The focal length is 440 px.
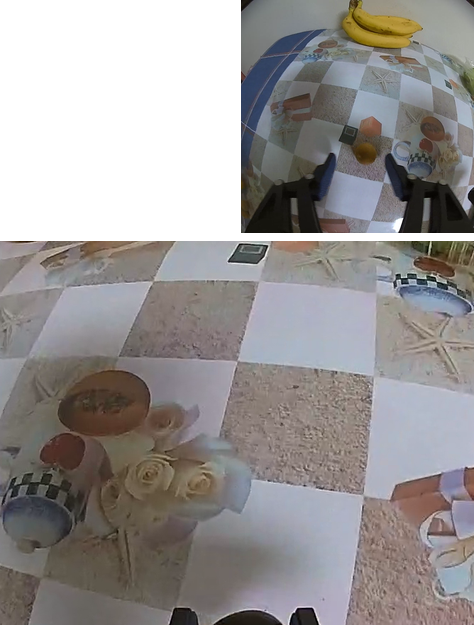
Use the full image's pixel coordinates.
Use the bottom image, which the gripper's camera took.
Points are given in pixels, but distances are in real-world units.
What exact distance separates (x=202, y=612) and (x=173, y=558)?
26 mm

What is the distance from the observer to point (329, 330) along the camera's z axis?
0.730 ft

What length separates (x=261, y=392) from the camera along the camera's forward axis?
208mm

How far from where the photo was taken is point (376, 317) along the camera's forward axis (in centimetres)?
22.4

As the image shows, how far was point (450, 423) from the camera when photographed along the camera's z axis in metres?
0.187

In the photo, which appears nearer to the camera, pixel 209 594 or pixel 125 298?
pixel 209 594

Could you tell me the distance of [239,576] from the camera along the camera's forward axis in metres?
0.165

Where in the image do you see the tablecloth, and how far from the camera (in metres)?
(312, 421), 0.196 metres

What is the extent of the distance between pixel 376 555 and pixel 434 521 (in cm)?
3.0

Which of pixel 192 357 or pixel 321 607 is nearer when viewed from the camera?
pixel 321 607

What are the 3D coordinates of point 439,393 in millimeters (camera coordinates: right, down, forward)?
(97, -22, 195)

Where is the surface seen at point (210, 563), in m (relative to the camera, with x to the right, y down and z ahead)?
(-0.011, 0.053, 0.170)

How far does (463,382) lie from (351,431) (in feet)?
0.223

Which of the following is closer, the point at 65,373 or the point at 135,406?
the point at 135,406

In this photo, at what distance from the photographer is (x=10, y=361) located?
0.251 metres

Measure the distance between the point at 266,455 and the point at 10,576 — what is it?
0.133 metres

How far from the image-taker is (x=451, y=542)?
0.523 feet

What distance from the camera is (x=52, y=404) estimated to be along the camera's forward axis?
0.226 m
